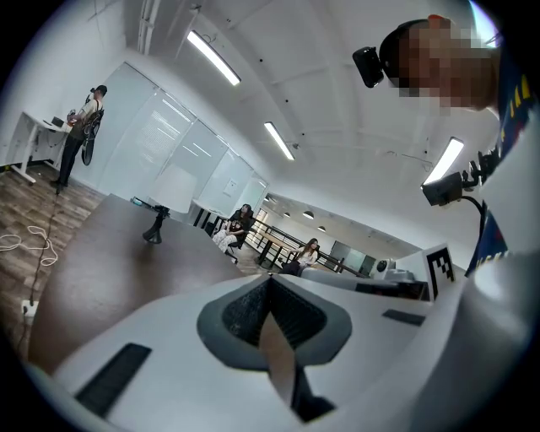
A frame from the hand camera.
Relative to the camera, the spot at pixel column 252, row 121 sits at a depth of 3.110 meters.
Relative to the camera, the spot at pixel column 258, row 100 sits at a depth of 2.433 meters.
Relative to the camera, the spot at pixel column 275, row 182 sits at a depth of 4.539 meters.
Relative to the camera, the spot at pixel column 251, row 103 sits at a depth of 2.575 meters.
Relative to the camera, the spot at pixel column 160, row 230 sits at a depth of 0.606 meters.
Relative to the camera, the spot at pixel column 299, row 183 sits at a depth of 3.997 meters.
